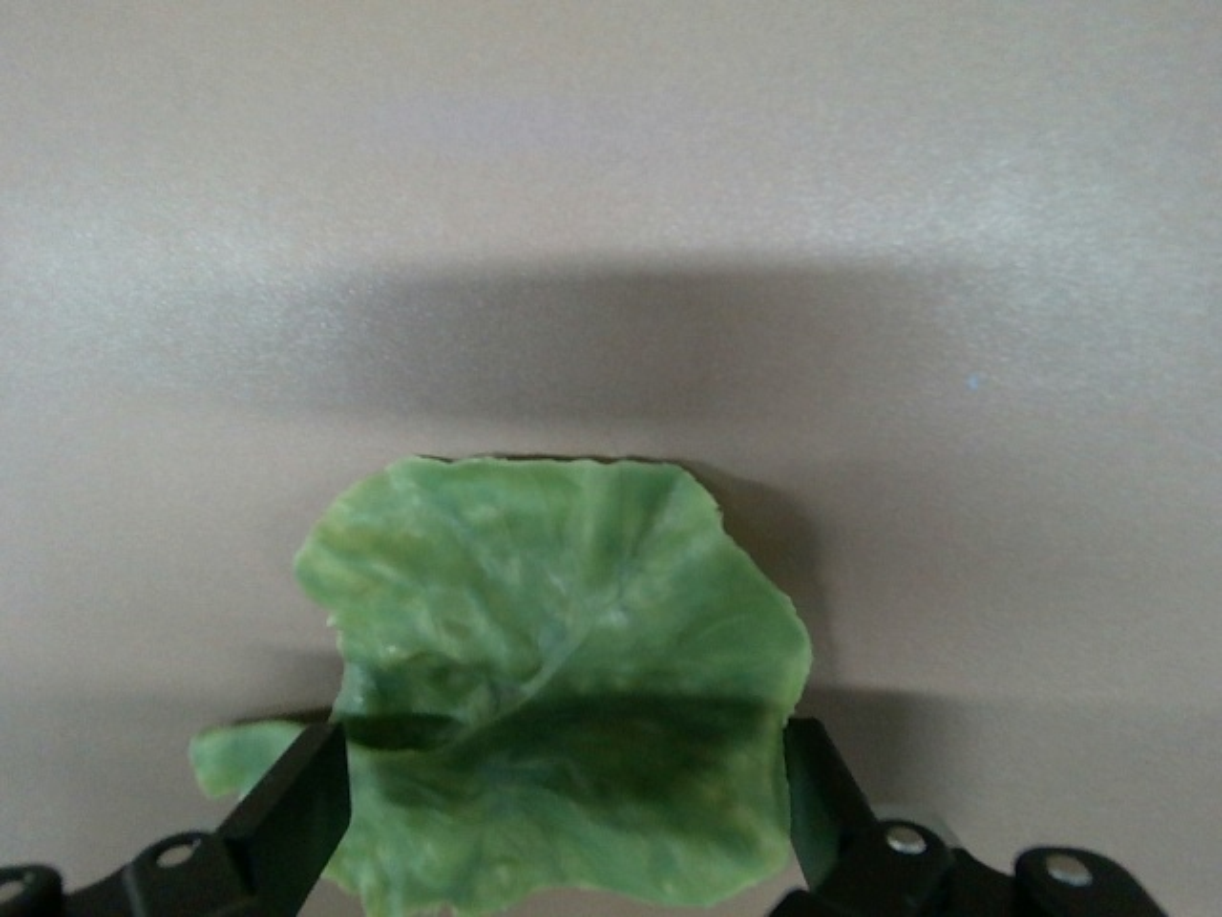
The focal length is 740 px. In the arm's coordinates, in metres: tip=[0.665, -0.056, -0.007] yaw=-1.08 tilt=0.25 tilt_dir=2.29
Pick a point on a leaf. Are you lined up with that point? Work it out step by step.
Leaf: pixel (554, 700)
Spot straight below the gripper: (566, 730)
Offset right in the image: about -0.001 m
Offset up in the image: about 0.011 m
Image right, in the arm's axes = (cos(yaw), sin(yaw)) = (cos(-1.08), sin(-1.08)) = (0.471, -0.882)
Image up, in the arm's axes = (-sin(yaw), cos(yaw)) = (0.882, 0.471)
Move = offset right * image right + offset up * image up = -0.001 * (0.471, -0.882) + 0.011 * (0.882, 0.471) = (0.009, 0.006) m
Target = tip + move = (0.665, -0.056) + (0.009, 0.006) = (0.674, -0.050) m
Length of the move = sqrt(0.009^2 + 0.006^2) = 0.011 m
Lined up (within 0.02 m)? 0.011 < 0.02, so yes
